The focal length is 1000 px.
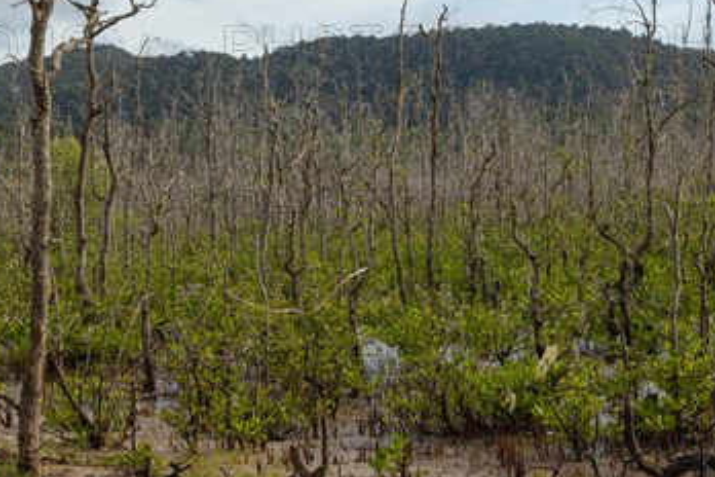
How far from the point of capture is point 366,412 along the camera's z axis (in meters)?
12.8

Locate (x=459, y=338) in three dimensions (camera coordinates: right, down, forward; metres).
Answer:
(1.26, 1.24, 12.38)

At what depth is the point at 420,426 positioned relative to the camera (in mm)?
11382

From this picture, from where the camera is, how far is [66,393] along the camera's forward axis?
9.94 metres

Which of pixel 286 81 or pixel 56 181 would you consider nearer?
pixel 56 181

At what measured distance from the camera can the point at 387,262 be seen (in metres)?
26.4

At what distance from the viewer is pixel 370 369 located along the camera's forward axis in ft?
52.3

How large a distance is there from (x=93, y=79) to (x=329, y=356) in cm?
580

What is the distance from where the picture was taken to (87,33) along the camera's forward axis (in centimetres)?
890

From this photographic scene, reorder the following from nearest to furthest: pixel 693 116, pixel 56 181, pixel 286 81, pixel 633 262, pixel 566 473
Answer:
pixel 566 473
pixel 633 262
pixel 56 181
pixel 693 116
pixel 286 81

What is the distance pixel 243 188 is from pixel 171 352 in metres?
29.7

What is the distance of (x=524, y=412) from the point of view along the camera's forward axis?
10604 mm

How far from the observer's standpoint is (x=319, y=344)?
41.5 feet

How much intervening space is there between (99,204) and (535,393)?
3010 cm

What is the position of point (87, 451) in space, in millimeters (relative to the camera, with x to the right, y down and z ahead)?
(-2708, 2141, 10243)

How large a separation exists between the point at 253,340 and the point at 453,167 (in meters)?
37.6

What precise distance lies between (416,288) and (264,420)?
8.88 m

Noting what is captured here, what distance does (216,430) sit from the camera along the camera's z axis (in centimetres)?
1059

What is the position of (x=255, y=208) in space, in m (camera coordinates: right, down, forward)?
(-4.00, -1.17, 40.13)

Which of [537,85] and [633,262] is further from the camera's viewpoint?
[537,85]

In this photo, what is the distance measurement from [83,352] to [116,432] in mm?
4801

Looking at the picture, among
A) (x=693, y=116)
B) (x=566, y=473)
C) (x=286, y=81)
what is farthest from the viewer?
(x=286, y=81)

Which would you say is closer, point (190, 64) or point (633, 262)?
point (633, 262)
